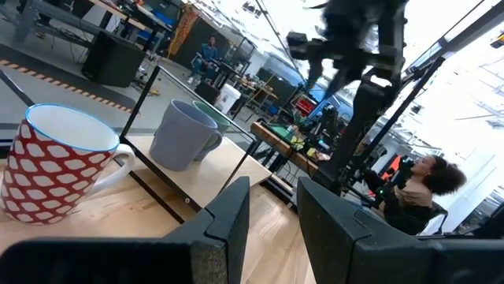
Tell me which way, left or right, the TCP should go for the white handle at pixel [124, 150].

Left.

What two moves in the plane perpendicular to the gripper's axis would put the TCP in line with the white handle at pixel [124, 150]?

Left 16.2cm, down 5.3cm.

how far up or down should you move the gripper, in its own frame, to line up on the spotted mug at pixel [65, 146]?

Down 2.3cm.

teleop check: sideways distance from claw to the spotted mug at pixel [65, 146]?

Left 17.7cm.

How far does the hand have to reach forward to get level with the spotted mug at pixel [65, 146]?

Roughly 11.2cm.

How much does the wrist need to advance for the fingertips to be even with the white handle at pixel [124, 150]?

Roughly 18.0cm.

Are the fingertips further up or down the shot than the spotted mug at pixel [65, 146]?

Down.

